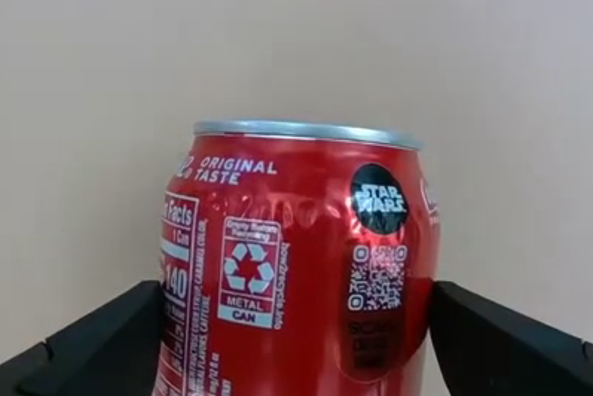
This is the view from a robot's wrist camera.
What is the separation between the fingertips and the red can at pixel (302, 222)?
0.034 m

